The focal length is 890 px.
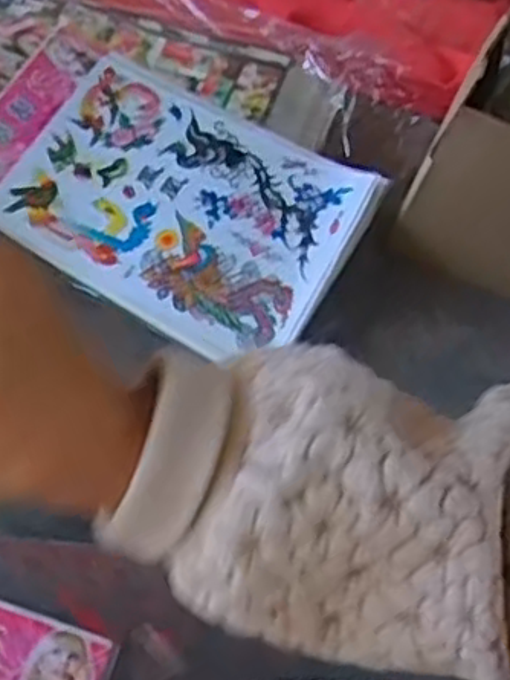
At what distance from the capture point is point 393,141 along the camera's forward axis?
2.381 ft

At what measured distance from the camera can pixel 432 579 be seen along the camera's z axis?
275 millimetres

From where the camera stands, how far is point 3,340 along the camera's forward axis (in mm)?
256

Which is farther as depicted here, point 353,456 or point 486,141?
point 486,141

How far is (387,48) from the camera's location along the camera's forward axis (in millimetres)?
713

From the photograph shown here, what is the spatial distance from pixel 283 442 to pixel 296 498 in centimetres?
1.8

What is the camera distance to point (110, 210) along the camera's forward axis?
0.651 m

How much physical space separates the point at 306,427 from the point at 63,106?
48.8 centimetres

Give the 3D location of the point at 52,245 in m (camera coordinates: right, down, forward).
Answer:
(-0.146, -0.068, 0.638)

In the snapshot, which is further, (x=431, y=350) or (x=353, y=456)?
(x=431, y=350)

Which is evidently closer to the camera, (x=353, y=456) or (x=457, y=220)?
(x=353, y=456)

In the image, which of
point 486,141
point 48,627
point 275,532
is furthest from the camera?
point 486,141

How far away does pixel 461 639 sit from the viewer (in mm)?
277

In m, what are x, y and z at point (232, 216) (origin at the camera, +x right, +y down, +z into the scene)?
(-0.016, -0.090, 0.649)

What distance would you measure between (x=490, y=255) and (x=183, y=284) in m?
0.228

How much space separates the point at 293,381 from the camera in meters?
0.279

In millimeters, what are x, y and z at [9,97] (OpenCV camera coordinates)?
(-186, -184, 675)

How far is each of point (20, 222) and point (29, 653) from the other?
0.366 m

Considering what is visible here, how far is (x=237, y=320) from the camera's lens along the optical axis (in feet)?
2.037

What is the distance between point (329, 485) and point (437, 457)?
0.044 m

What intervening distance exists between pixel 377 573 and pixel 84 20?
1.887ft

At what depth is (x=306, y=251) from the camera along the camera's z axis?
635 millimetres

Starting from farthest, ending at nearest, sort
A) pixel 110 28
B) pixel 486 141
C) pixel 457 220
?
pixel 110 28
pixel 457 220
pixel 486 141
